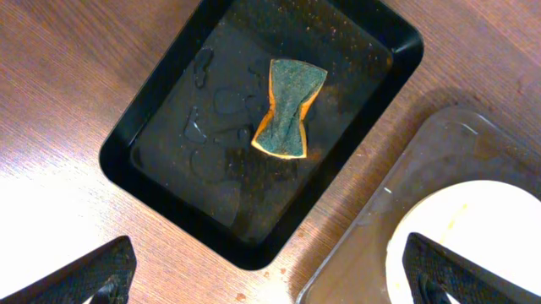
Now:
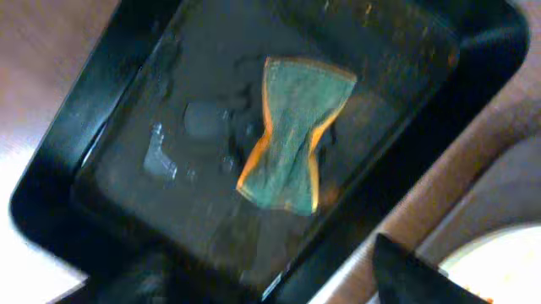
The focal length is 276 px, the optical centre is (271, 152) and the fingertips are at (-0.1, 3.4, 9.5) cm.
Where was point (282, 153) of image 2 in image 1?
[282, 119]
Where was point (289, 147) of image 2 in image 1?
[286, 114]
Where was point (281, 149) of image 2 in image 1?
[281, 115]
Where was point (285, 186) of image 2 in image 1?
[284, 140]
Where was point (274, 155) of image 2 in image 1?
[276, 120]
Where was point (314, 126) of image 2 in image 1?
[302, 100]
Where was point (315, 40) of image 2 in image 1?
[301, 49]
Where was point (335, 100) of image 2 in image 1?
[315, 84]
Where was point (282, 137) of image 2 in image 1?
[282, 107]
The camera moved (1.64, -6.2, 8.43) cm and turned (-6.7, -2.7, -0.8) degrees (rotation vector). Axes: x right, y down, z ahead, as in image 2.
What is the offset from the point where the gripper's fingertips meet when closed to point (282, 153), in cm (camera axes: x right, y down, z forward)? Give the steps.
Match in image 1: (282, 119)
Lens distortion: small
Corrected for the turn = (282, 119) rotated by (6.7, 2.7, 0.8) degrees = (296, 86)
Parallax in y = 86 - 153 = -67 px
Pixels from centre = 86 - 152 = -66 px
Depth = (focal length * move down - pixels from centre * move ahead) / parallax = (276 * (-6.2) - (-66) * 8.43) / (-67) = (-1711.2 - (-556.38)) / (-67) = -1154.82 / (-67) = 17.2 cm
Right of the camera = (x - centre x) * depth / focal length = (282 - 271) * 17.2 / 276 = 0.7 cm
Down from the camera = (y - centre y) * depth / focal length = (153 - 152) * 17.2 / 276 = 0.1 cm
From the fingertips = (right, down, depth) - fingertips = (0.7, 0.1, 17.2) - (-0.1, 3.4, 9.5) = (0.8, -3.3, 7.7) cm
Between the fingers? no
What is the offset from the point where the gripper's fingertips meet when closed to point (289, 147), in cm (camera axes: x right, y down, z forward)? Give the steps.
Match in image 1: (286, 114)
Lens distortion: small
Corrected for the turn = (286, 114) rotated by (6.7, 2.7, 0.8) degrees = (300, 81)
Parallax in y = 81 - 147 = -66 px
Pixels from centre = 81 - 152 = -71 px
Depth = (focal length * move down - pixels from centre * move ahead) / parallax = (276 * (-6.2) - (-71) * 8.43) / (-66) = (-1711.2 - (-598.53)) / (-66) = -1112.67 / (-66) = 16.9 cm
Right of the camera = (x - centre x) * depth / focal length = (289 - 271) * 16.9 / 276 = 1.1 cm
Down from the camera = (y - centre y) * depth / focal length = (147 - 152) * 16.9 / 276 = -0.3 cm
From the fingertips = (right, down, depth) - fingertips = (1.1, -0.3, 16.9) - (-0.1, 3.4, 9.5) = (1.2, -3.7, 7.4) cm
Between the fingers? no
